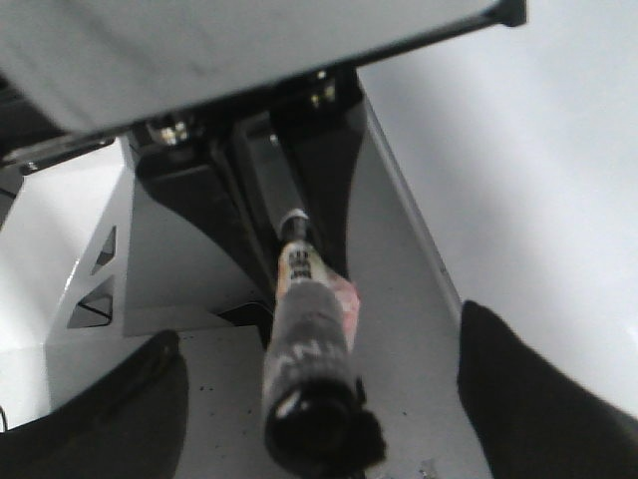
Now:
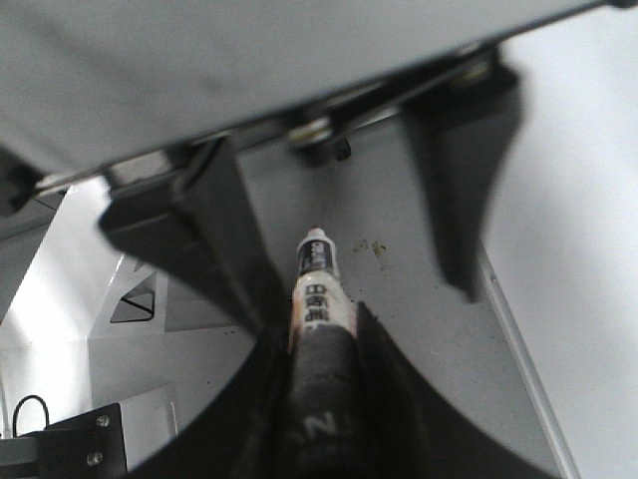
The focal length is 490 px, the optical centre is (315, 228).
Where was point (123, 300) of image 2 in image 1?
[79, 305]
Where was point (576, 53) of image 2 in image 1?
[511, 59]
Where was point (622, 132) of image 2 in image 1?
[553, 130]
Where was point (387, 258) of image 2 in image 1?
hidden
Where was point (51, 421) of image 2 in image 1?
[9, 427]
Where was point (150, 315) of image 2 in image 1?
[107, 321]
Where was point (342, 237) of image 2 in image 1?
hidden
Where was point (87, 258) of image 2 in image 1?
[42, 263]
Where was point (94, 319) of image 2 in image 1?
[50, 325]
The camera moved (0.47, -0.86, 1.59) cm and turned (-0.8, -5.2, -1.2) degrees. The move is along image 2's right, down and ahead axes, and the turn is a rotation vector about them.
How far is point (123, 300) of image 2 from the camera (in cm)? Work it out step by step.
In image 1: (79, 305)
Lens distortion: small
With the camera's turn undone = (79, 305) rotated by (0.8, 5.2, 1.2) degrees = (131, 291)
Shift in y = 291 - 300 = -9 px, too small to triangulate
Depth: about 54.2 cm
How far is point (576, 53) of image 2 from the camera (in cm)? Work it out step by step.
In image 1: (511, 59)
Lens distortion: small
With the camera's turn undone = (511, 59) rotated by (0.8, 5.2, 1.2) degrees = (570, 49)
Shift in x = 570 - 576 = -6 px, too small to triangulate
Depth: about 33.4 cm
